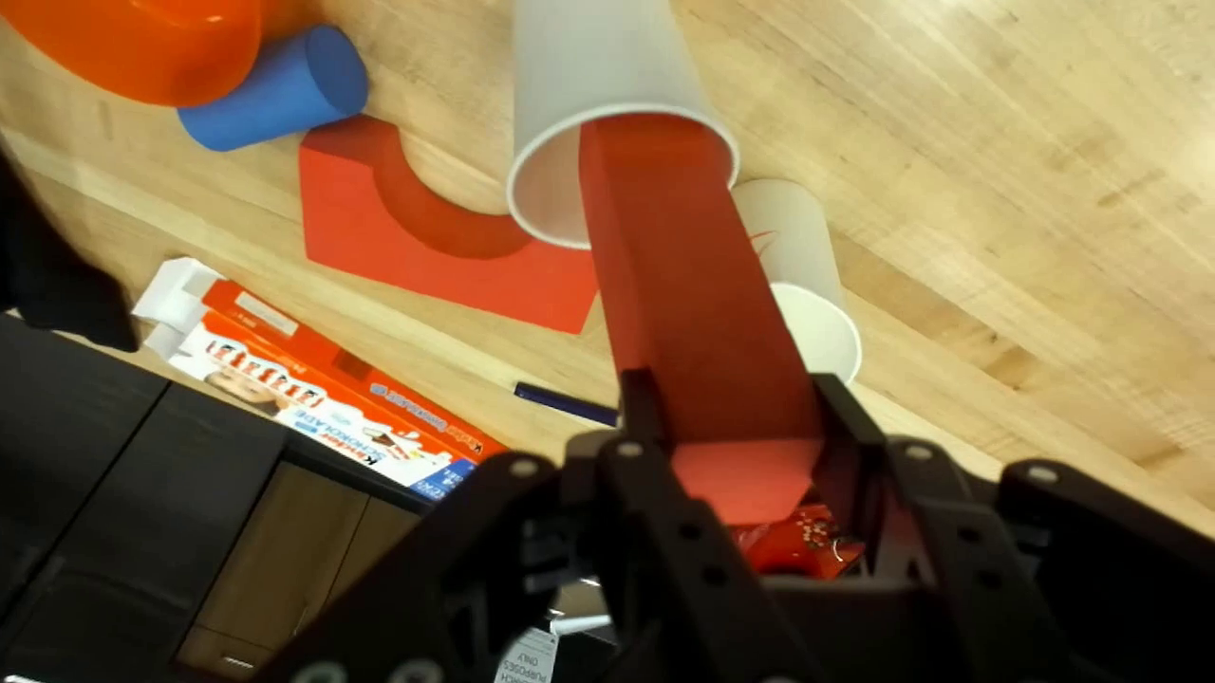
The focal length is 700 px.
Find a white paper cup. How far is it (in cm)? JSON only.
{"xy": [608, 57], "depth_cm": 22.2}
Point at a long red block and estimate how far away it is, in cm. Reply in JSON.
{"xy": [693, 284], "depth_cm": 17.6}
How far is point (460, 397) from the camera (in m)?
0.505
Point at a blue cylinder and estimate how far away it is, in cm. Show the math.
Pixel: (275, 89)
Edges: (181, 122), (362, 61)
Span in pixels = √((362 - 181)² + (122 - 61)²) = 191 px
Actual span ≈ 8.2 cm
Distance = focal length · actual span / span in pixels = 700 · 8.2 / 191 = 30.1 cm
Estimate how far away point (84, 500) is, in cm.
232.9
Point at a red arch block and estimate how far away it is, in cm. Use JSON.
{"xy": [446, 248], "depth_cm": 34.8}
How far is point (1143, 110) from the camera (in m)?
0.284
